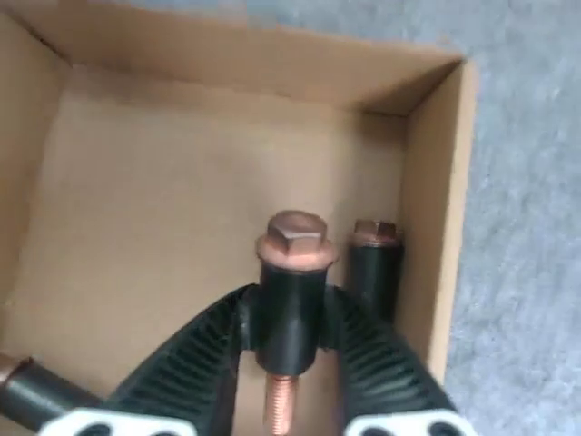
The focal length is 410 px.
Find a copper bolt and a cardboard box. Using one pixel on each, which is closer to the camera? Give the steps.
Copper bolt: at (369, 232), depth ~ 14.5 cm
Cardboard box: at (160, 131), depth ~ 16.7 cm
Comparison: 14.5 < 16.7
Closer: copper bolt
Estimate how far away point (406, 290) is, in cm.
13.8
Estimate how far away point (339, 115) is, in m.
0.167
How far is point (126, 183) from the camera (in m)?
0.165
